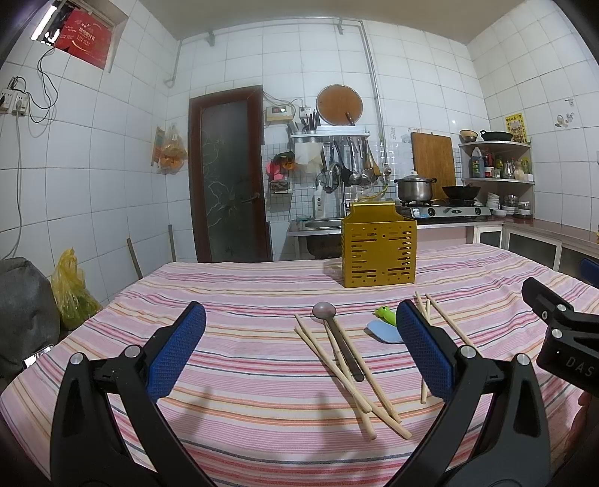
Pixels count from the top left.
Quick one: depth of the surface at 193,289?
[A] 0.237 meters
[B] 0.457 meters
[B] 0.457 meters

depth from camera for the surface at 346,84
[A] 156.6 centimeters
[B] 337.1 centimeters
[A] 156.6 centimeters

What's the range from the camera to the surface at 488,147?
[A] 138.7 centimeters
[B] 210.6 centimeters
[A] 138.7 centimeters

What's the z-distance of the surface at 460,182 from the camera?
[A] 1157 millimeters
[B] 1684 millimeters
[B] 1684 millimeters

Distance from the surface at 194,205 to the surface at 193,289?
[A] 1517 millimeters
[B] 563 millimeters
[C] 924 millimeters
[A] 1517 millimeters

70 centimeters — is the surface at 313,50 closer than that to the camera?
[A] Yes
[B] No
[B] No

